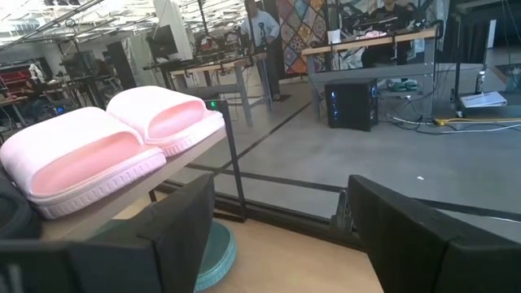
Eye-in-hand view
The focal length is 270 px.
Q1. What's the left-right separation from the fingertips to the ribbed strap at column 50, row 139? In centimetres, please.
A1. 19.3 cm left.

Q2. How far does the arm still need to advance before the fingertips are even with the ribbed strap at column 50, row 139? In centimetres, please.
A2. 12.0 cm.

